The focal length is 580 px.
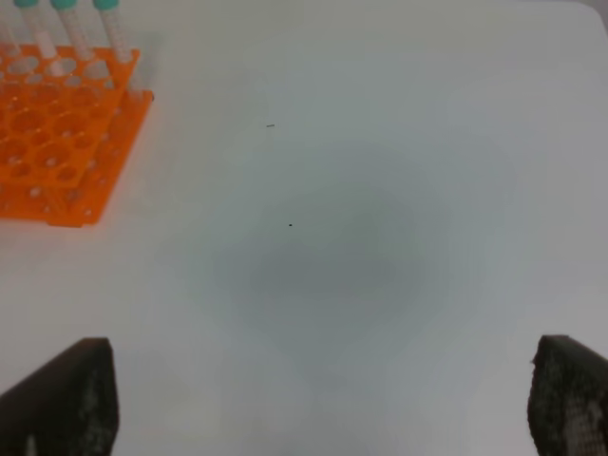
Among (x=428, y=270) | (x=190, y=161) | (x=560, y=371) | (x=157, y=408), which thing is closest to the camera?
(x=560, y=371)

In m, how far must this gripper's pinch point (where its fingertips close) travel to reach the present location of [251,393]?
0.268

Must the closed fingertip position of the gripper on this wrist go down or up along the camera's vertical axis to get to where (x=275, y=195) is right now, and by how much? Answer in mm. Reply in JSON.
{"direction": "up", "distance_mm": 58}

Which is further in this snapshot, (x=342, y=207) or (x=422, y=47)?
(x=422, y=47)

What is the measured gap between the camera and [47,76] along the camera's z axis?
0.470m

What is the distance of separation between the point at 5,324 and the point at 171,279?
11.6 centimetres

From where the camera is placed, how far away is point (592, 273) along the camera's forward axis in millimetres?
430

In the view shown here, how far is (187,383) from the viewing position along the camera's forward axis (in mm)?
379

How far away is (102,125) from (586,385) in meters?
0.423

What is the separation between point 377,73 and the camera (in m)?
0.576

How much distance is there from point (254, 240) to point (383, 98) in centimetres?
20.3

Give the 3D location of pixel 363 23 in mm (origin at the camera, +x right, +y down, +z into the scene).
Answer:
(62, -222, 630)

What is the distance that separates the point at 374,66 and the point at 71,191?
312mm

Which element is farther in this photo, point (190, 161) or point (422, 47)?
point (422, 47)

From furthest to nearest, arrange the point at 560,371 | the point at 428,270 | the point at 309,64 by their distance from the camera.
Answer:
the point at 309,64
the point at 428,270
the point at 560,371

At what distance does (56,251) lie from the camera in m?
0.447

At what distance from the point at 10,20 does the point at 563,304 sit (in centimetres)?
47.4

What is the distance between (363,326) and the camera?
0.404m

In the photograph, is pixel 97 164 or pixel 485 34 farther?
pixel 485 34

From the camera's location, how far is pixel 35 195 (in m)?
0.456

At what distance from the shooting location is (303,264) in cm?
43.6

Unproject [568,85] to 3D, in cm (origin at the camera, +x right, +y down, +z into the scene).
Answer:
(25.2, -13.8, 56.1)

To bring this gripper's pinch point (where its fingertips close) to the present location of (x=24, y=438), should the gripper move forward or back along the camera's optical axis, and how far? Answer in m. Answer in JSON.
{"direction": "back", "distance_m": 0.036}

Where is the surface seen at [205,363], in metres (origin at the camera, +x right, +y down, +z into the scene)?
(-0.067, 0.090, 0.388)

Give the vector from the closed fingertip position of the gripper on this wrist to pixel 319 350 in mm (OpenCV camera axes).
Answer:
(7, 53, 273)

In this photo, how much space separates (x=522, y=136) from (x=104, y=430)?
0.481 meters

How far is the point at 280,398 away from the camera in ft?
1.222
